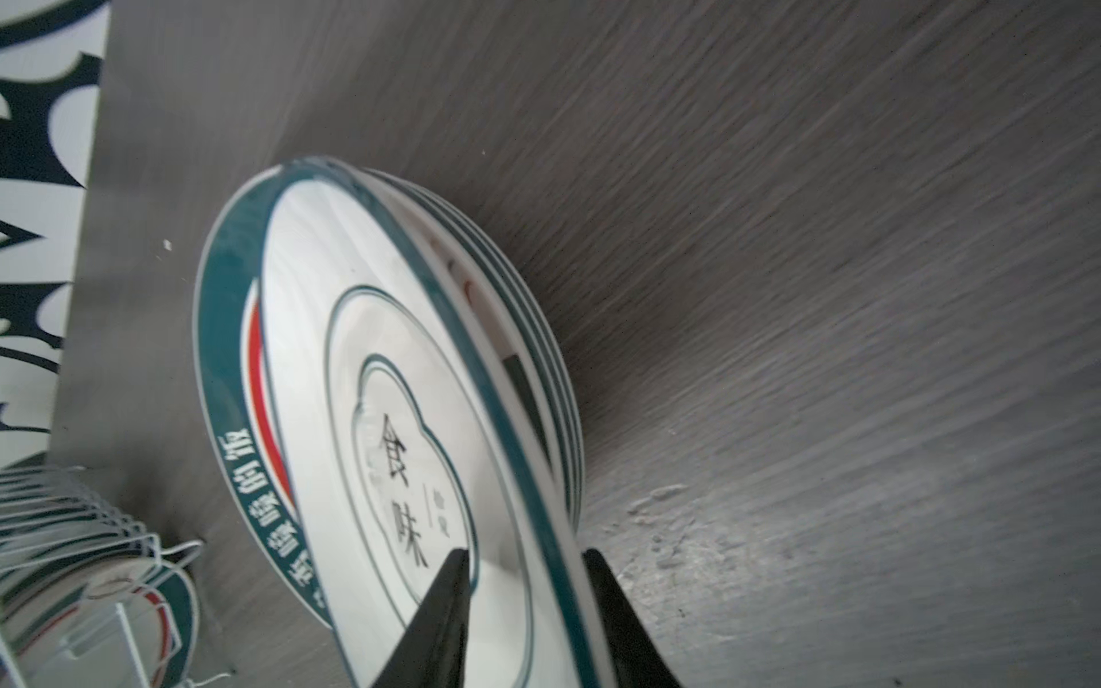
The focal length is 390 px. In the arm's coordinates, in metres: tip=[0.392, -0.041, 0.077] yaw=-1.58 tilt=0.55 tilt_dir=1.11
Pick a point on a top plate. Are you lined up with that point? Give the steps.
Top plate: pixel (369, 382)
Spot straight below the gripper: (615, 450)
Error right in the image ≈ -0.094 m
Error up in the image ≈ 0.020 m
Image right, in the arm's axes = (cos(yaw), sin(yaw)) = (cos(-1.58), sin(-1.58)) = (-0.009, -1.000)
Image up, in the arm's axes = (-sin(yaw), cos(yaw)) = (1.000, -0.009)
Move = error right · image right + error up · image up = -0.094 · (-0.009, -1.000) + 0.020 · (1.000, -0.009) = (0.021, 0.094) m
New position = tip + move = (0.392, -0.041) + (0.021, 0.094) = (0.413, 0.053) m
Distance to move = √(0.021² + 0.094²) = 0.096 m
Lined up (within 0.02 m)? 0.096 ≥ 0.02, so no
